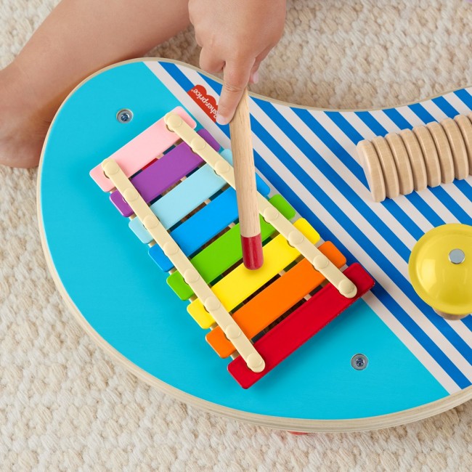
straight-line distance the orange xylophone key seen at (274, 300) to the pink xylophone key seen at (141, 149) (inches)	6.7
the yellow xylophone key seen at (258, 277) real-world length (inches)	4.6
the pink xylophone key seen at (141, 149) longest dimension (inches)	3.7
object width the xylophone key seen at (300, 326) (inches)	0.9
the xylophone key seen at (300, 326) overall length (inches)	5.1
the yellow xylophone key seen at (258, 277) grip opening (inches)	0.9
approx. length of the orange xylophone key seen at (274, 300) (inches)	4.8
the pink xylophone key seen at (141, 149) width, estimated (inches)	0.9
